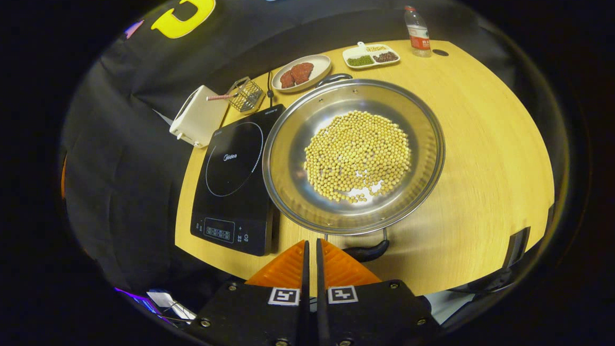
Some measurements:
Find the depth of the plate at (320, 66). Roughly is fine. If something is missing from the image, reply "n/a". roughly 0.44 m
Locate the cooktop with one point. If something is missing from the image, reply "n/a". (235, 182)
